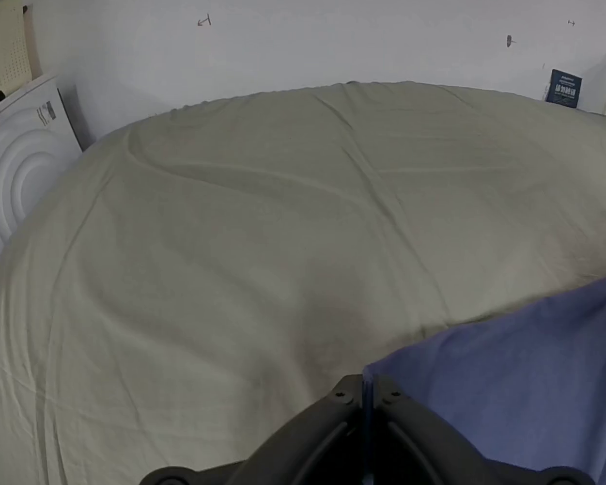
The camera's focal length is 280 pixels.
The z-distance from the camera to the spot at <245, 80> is 79.9 centimetres.
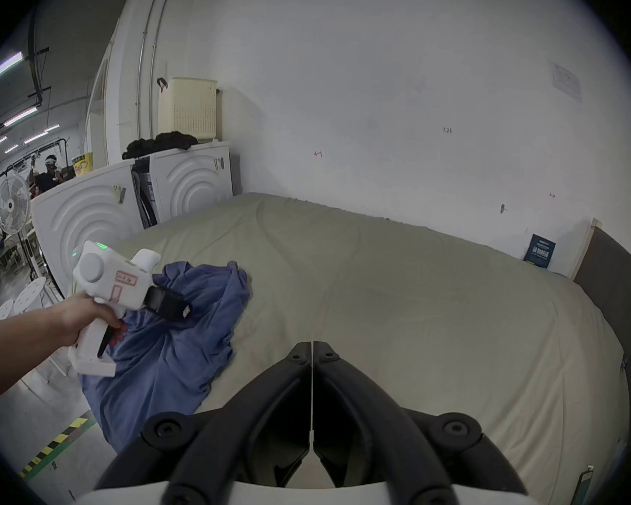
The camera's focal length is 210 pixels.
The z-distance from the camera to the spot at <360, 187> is 103.4 centimetres.
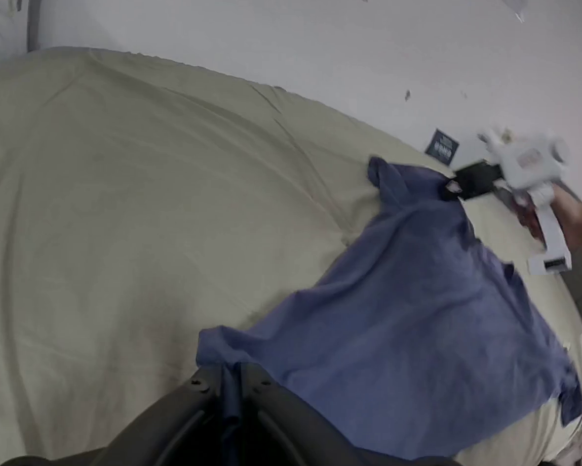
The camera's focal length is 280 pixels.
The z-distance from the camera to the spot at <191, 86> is 55.5 centimetres.
